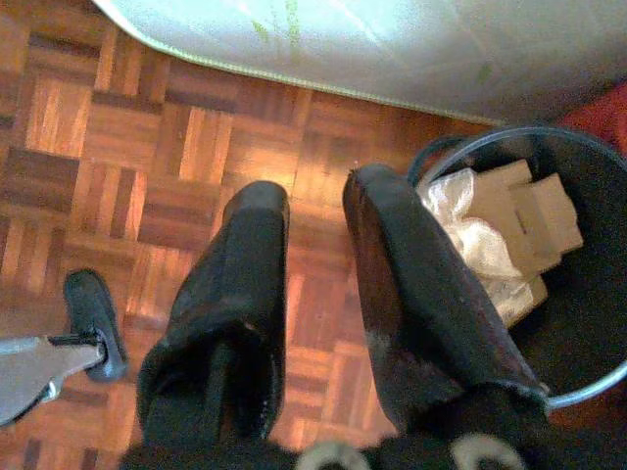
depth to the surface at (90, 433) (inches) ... 27.1
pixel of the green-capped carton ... not in this picture
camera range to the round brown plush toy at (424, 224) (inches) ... no round brown plush toy in view
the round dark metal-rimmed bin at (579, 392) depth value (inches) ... 15.4
